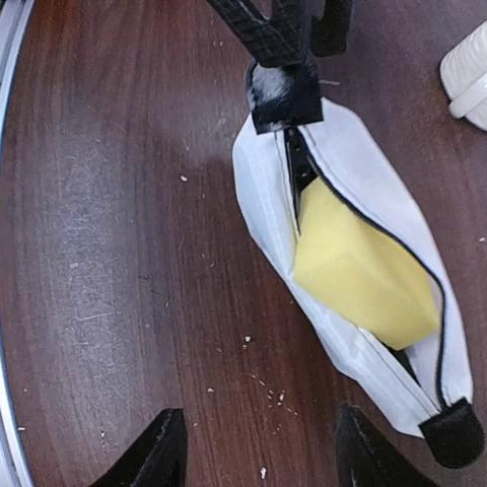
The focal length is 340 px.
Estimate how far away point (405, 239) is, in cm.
15.3
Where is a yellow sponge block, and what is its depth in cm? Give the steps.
Pixel: (350, 266)
Edges: (330, 308), (388, 238)
Apparent span = √((388 - 330)² + (308 - 238)²) = 91 px
Physical span ≈ 4.2 cm
Distance = focal length × physical span / apparent span = 340 × 4.2 / 91 = 15.7 cm
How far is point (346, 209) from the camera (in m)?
0.149
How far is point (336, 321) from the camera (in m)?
0.158
